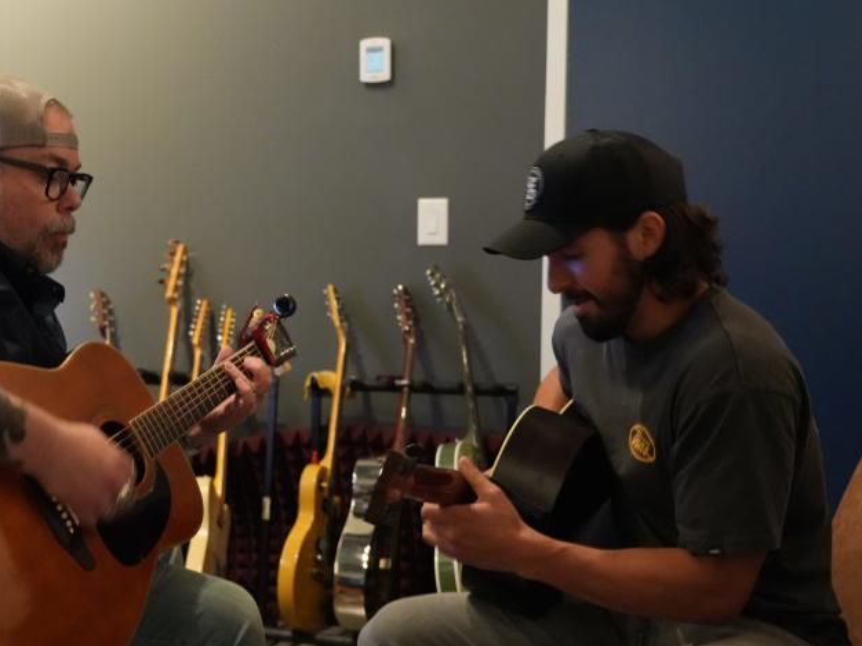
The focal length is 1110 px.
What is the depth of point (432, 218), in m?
3.408
